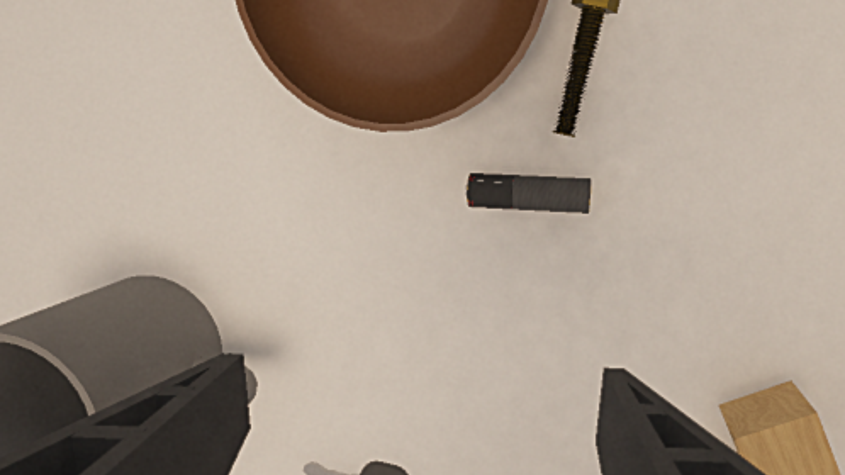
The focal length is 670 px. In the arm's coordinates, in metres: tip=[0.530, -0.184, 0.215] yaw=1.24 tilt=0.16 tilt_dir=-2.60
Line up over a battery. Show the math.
Battery: pixel (528, 192)
Going straight down, the gripper lands at: (509, 234)
Error right in the image: about 0.007 m
Error up in the image: about 0.019 m
Image right, in the arm's axes = (cos(yaw), sin(yaw)) = (cos(1.24), sin(1.24)) = (0.325, 0.946)
Image up, in the arm's axes = (-sin(yaw), cos(yaw)) = (-0.946, 0.325)
Move = error right * image right + error up * image up = 0.007 * (0.325, 0.946) + 0.019 * (-0.946, 0.325) = (-0.016, 0.013) m
New position = tip + move = (0.530, -0.184) + (-0.016, 0.013) = (0.514, -0.171) m
Distance to move = sqrt((-0.016)^2 + 0.013^2) = 0.021 m
Lined up already (within 0.02 m)? 0.021 >= 0.02, so no
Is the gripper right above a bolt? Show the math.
Bolt: pixel (586, 41)
Going straight down, the gripper lands at: (509, 234)
Error right in the image: about 0.026 m
Error up in the image: about 0.078 m
Image right, in the arm's axes = (cos(yaw), sin(yaw)) = (cos(1.24), sin(1.24)) = (0.325, 0.946)
Image up, in the arm's axes = (-sin(yaw), cos(yaw)) = (-0.946, 0.325)
Move = error right * image right + error up * image up = 0.026 * (0.325, 0.946) + 0.078 * (-0.946, 0.325) = (-0.065, 0.050) m
New position = tip + move = (0.530, -0.184) + (-0.065, 0.050) = (0.465, -0.134) m
Distance to move = sqrt((-0.065)^2 + 0.050^2) = 0.082 m
Lined up (within 0.02 m)? 0.082 >= 0.02, so no
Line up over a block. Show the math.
Block: pixel (783, 438)
Going straight down, the gripper lands at: (509, 234)
Error right in the image: about 0.112 m
Error up in the image: about -0.068 m
Image right, in the arm's axes = (cos(yaw), sin(yaw)) = (cos(1.24), sin(1.24)) = (0.325, 0.946)
Image up, in the arm's axes = (-sin(yaw), cos(yaw)) = (-0.946, 0.325)
Move = error right * image right + error up * image up = 0.112 * (0.325, 0.946) + (-0.068) * (-0.946, 0.325) = (0.101, 0.084) m
New position = tip + move = (0.530, -0.184) + (0.101, 0.084) = (0.631, -0.100) m
Distance to move = sqrt(0.101^2 + 0.084^2) = 0.131 m
Lined up already (within 0.02 m)? 0.131 >= 0.02, so no
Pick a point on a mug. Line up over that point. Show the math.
Mug: pixel (87, 345)
Going straight down, the gripper lands at: (509, 234)
Error right in the image: about -0.150 m
Error up in the image: about -0.039 m
Image right, in the arm's axes = (cos(yaw), sin(yaw)) = (cos(1.24), sin(1.24)) = (0.325, 0.946)
Image up, in the arm's axes = (-sin(yaw), cos(yaw)) = (-0.946, 0.325)
Move = error right * image right + error up * image up = -0.150 * (0.325, 0.946) + (-0.039) * (-0.946, 0.325) = (-0.012, -0.155) m
New position = tip + move = (0.530, -0.184) + (-0.012, -0.155) = (0.518, -0.339) m
Distance to move = sqrt((-0.012)^2 + (-0.155)^2) = 0.155 m
Lined up already (within 0.02 m)? 0.155 >= 0.02, so no
